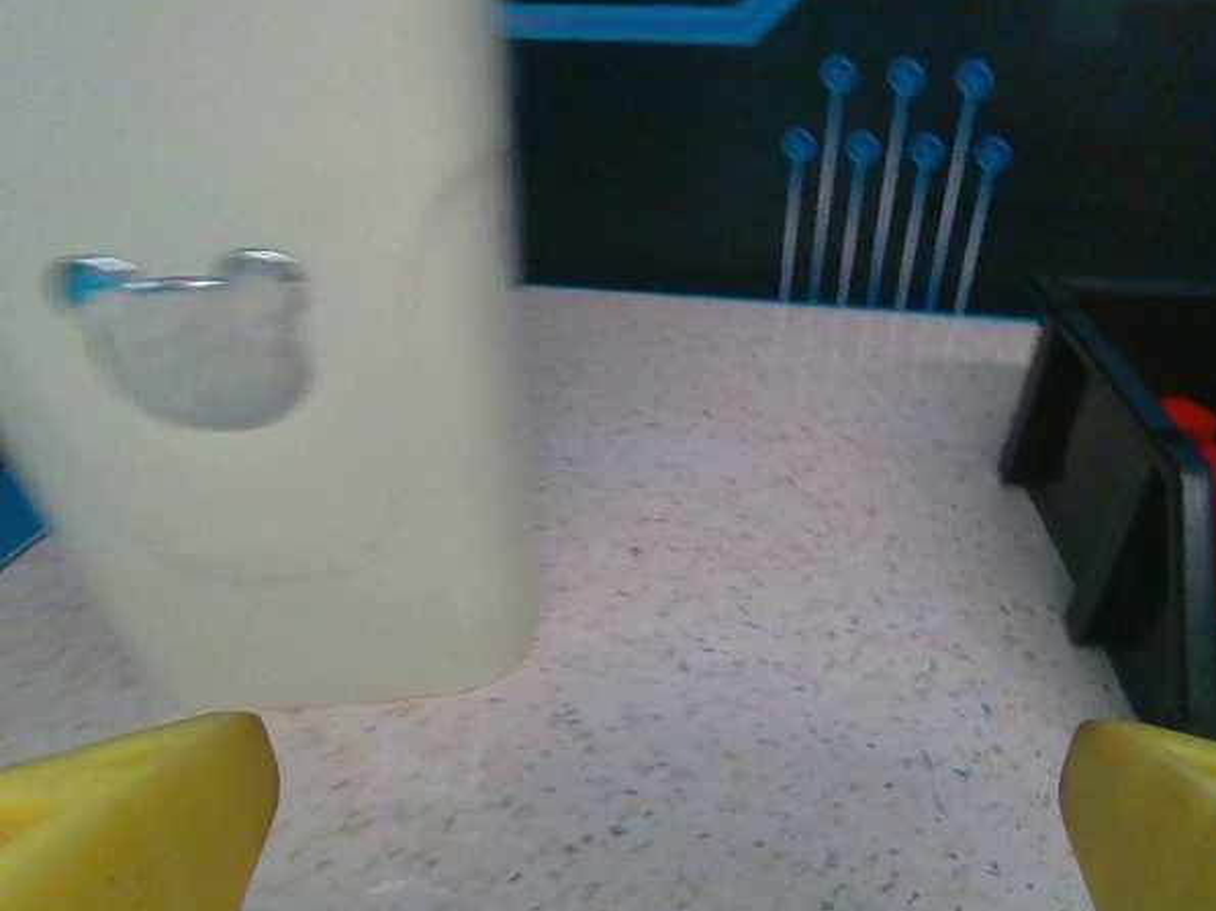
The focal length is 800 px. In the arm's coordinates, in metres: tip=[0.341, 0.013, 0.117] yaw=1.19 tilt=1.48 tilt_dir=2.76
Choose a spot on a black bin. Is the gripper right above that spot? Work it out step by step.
Black bin: pixel (1118, 483)
Where the gripper would land: below the image
Gap right in the image ≈ 0.137 m
Gap up in the image ≈ 0.141 m
Image right, in the arm's axes = (cos(yaw), sin(yaw)) = (cos(1.19), sin(1.19)) = (0.372, 0.928)
Image up, in the arm's axes = (-sin(yaw), cos(yaw)) = (-0.928, 0.372)
Move = gap right · image right + gap up · image up = 0.137 · (0.372, 0.928) + 0.141 · (-0.928, 0.372) = (-0.080, 0.180) m
Goal = tip + move = (0.341, 0.013) + (-0.080, 0.180) = (0.261, 0.193) m
Distance to move = √((-0.080)² + 0.180²) = 0.197 m
Lined up (within 0.02 m)? 0.197 ≥ 0.02, so no
